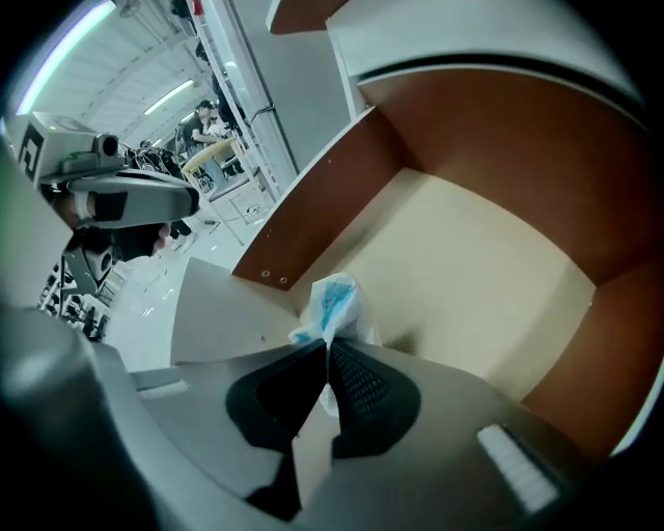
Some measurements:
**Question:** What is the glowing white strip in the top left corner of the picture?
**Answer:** A ceiling light

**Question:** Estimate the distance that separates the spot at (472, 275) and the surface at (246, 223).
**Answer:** ~1.698 m.

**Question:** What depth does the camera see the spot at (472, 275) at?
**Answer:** ~0.115 m.

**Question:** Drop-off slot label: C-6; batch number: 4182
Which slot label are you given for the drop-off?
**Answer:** C-6

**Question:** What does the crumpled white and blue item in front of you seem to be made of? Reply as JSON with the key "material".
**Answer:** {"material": "thin plastic"}

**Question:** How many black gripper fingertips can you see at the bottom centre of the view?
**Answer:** Two

